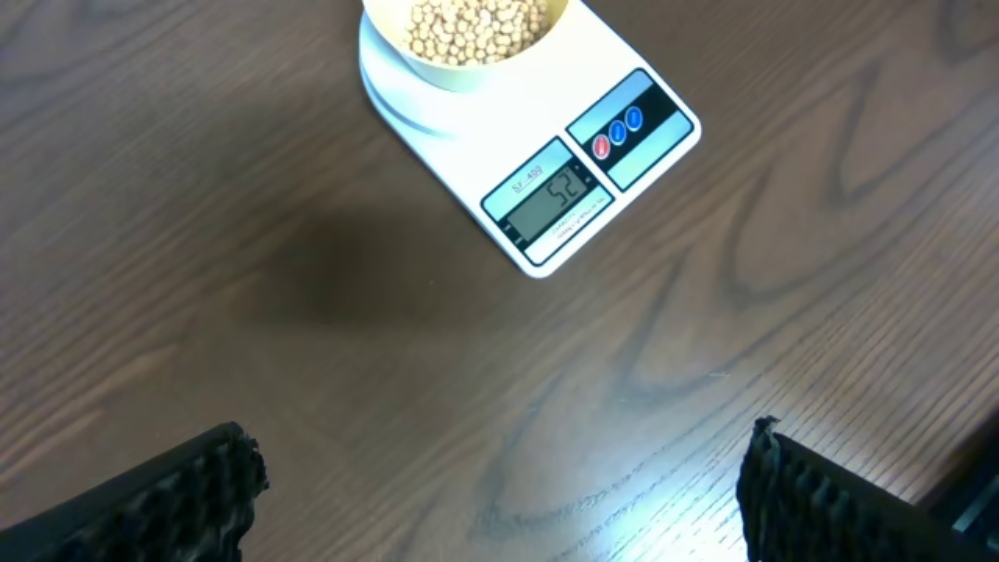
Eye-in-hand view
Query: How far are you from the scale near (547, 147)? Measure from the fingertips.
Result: 25.7 cm
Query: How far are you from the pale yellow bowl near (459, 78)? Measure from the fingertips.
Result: 23.7 cm
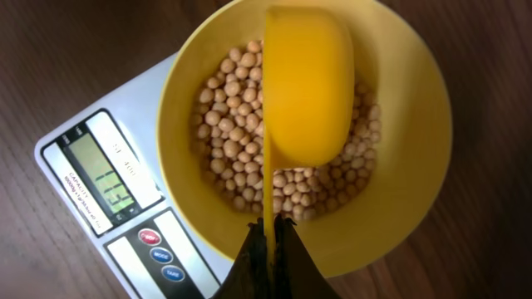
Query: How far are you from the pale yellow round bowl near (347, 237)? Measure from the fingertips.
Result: 5.4 cm
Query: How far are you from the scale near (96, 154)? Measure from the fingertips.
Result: 13.1 cm
